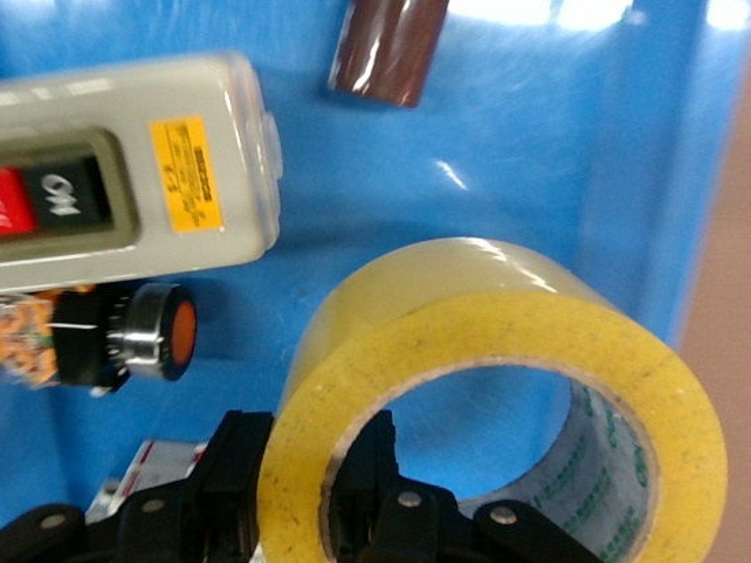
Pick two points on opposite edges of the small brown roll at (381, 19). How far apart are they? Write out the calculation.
Physical span ≈ 2.9 cm
Opposite edges: (348, 9), (438, 38)
Span in pixels = √((438 − 348)² + (38 − 9)²) = 95 px
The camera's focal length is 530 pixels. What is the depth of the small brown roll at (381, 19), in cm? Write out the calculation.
Distance = focal length × physical span ÷ span in pixels = 530 × 2.9 ÷ 95 = 16.2 cm
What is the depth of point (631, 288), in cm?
18.4
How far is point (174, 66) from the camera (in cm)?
13.9
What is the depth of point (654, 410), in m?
0.12
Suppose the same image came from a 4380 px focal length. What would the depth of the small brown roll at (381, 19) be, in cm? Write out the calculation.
Distance = focal length × physical span ÷ span in pixels = 4380 × 2.9 ÷ 95 = 133.7 cm
